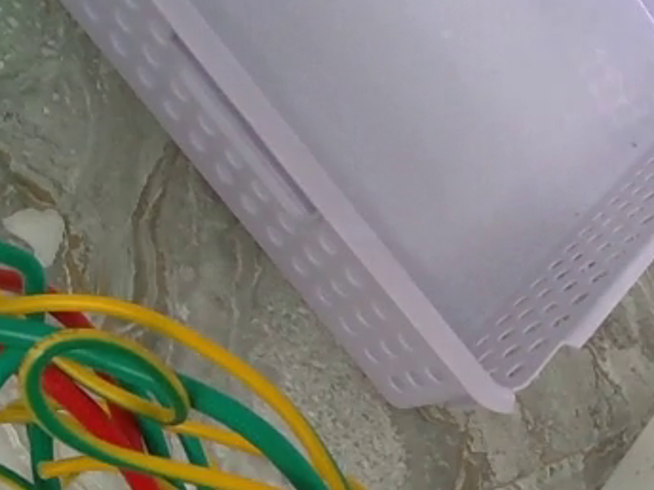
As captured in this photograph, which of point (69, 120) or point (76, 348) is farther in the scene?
point (69, 120)

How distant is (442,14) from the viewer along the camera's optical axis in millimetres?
386

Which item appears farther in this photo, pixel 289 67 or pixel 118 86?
pixel 289 67

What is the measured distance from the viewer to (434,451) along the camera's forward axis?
12.16 inches

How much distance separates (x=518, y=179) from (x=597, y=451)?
0.461 feet

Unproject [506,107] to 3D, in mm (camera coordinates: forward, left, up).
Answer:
(385, -93, 70)

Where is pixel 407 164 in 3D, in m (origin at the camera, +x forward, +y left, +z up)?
(0.348, -0.038, 0.037)

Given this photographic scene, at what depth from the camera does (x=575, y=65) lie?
416 millimetres

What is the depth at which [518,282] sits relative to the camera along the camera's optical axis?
35.1 centimetres

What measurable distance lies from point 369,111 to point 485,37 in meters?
0.091

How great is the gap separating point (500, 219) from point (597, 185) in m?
0.073

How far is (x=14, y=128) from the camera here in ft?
0.928

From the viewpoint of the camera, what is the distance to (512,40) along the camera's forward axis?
40.2 centimetres

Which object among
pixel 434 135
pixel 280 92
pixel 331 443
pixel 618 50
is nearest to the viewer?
pixel 331 443

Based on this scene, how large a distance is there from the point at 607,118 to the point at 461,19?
10.2cm

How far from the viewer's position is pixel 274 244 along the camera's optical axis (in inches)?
11.46

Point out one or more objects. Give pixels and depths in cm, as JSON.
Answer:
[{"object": "lilac perforated plastic basket", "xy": [423, 386], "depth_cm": 27.2}]

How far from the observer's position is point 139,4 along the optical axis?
25.4 centimetres
